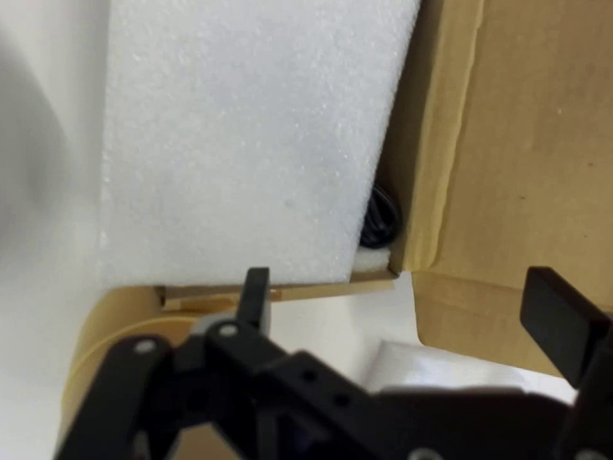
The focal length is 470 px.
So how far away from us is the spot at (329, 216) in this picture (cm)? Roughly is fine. 21 cm
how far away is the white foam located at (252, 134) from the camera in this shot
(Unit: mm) 190 mm
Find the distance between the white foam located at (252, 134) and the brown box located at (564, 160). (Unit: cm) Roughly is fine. 14 cm
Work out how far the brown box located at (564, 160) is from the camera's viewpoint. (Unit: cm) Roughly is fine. 22 cm
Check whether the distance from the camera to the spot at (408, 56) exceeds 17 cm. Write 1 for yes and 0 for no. 1
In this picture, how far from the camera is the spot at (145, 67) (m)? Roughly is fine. 0.17 m
